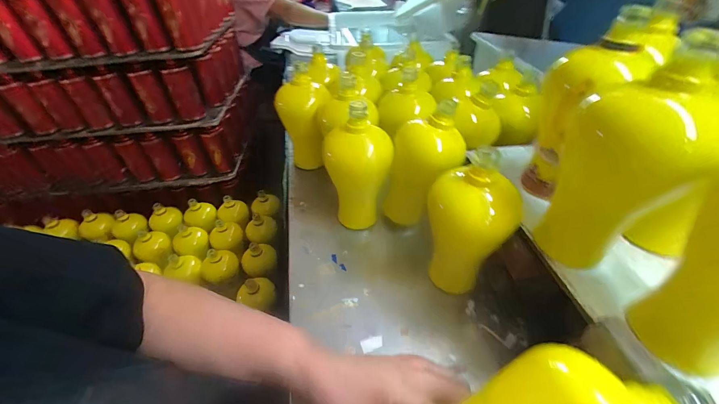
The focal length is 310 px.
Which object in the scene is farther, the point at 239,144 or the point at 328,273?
the point at 239,144

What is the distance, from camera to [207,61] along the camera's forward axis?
103.5 centimetres

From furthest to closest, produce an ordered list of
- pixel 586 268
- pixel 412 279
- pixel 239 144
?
pixel 239 144, pixel 412 279, pixel 586 268

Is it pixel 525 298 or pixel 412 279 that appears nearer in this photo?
pixel 525 298

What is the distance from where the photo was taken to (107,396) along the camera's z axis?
20.2 centimetres

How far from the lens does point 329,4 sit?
4.153 ft

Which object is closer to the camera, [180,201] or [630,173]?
[630,173]

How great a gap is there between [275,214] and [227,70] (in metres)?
0.60

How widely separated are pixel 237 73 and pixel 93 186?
26.53 inches

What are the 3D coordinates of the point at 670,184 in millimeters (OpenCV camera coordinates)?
(250, -14, 246)

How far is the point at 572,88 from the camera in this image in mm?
320

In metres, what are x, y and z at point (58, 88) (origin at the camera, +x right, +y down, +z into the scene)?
(-0.876, -0.331, 0.892)

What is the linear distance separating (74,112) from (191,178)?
37.2 centimetres

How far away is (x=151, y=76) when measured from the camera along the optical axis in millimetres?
899

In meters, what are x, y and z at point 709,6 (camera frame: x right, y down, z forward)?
(0.518, -0.289, 0.453)

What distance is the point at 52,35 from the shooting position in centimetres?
80.4

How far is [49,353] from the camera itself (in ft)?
0.62

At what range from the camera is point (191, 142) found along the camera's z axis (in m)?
1.16

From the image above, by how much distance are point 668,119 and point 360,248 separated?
1.410 feet

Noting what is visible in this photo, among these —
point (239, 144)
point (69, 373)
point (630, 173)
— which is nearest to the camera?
point (69, 373)

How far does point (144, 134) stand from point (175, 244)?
1.264 ft

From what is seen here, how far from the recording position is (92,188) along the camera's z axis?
1125 millimetres

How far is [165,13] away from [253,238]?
68.1 centimetres
